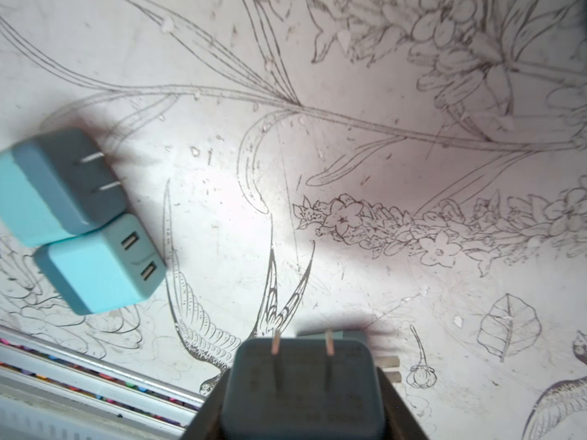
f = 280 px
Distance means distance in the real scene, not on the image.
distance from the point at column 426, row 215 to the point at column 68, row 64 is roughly 17.1 cm
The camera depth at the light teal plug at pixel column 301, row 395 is 7.1 cm.
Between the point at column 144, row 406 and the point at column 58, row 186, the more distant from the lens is the point at column 144, row 406.
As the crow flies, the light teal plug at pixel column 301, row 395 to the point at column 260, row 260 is 9.0 cm.
